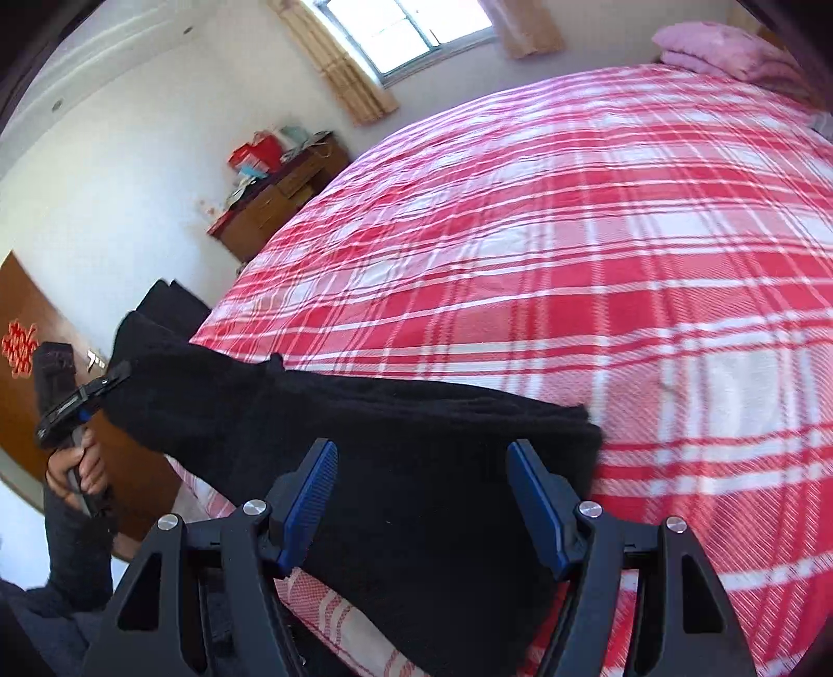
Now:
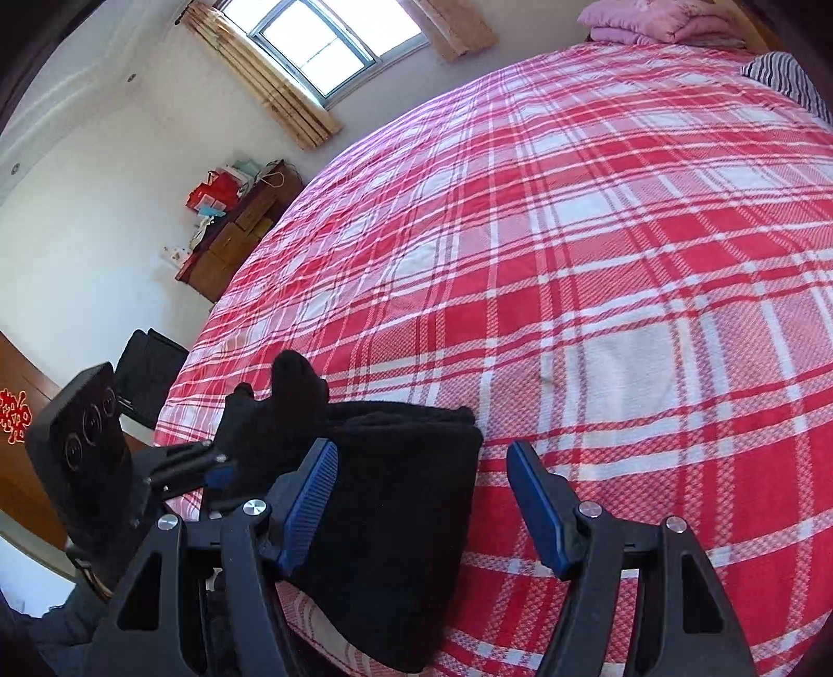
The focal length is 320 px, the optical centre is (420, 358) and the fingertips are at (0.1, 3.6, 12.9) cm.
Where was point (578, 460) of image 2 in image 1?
[700, 472]
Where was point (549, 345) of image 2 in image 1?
[669, 352]
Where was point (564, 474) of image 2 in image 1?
[686, 486]
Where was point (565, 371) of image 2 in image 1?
[687, 381]
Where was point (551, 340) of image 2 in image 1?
[670, 348]
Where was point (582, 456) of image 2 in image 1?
[703, 469]
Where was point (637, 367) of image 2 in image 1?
[751, 389]
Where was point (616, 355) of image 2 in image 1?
[734, 374]
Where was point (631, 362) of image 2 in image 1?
[746, 383]
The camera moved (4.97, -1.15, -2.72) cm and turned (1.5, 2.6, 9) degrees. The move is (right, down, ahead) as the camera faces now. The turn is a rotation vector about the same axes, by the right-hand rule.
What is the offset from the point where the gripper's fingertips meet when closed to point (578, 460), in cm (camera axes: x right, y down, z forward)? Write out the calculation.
In image 1: (700, 472)
Lens distortion: too large to triangulate
Estimated depth ≈ 11.9 cm
Right of the camera ≈ 6.7 cm
Down from the camera ≈ 4.3 cm
Offset = (right, down, depth) - fingertips = (6.7, 4.3, 11.9) - (0.1, 3.6, 12.9) = (6.6, 0.7, -1.0) cm
Between the fingers? no
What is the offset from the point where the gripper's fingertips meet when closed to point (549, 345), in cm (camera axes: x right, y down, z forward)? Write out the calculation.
In image 1: (669, 352)
Lens distortion: too large to triangulate
Estimated depth ≈ 15.6 cm
Right of the camera ≈ 6.7 cm
Down from the camera ≈ -0.7 cm
Offset = (right, down, depth) - fingertips = (6.7, -0.7, 15.6) - (0.1, 3.6, 12.9) = (6.6, -4.3, 2.7) cm
Between the fingers? no
